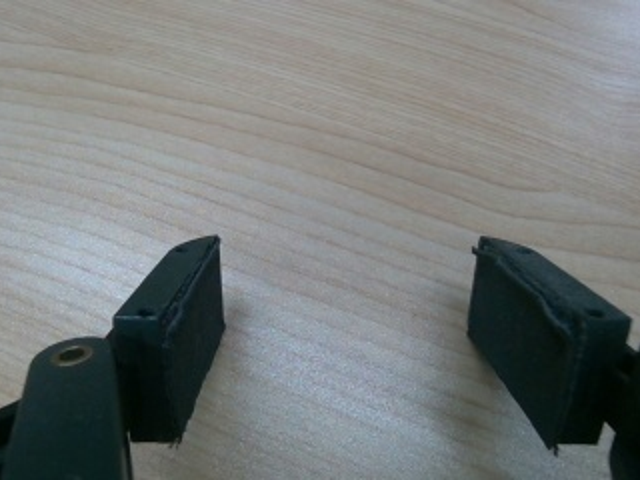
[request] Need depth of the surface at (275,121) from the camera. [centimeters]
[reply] about 14.2 cm
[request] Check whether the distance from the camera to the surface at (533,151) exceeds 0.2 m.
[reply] no
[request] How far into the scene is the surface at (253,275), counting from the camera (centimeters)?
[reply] about 11.5 cm
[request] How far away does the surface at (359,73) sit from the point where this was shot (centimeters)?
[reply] about 15.4 cm
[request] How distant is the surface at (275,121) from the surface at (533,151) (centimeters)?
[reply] about 8.2 cm
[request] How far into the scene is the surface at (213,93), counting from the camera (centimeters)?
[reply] about 14.8 cm
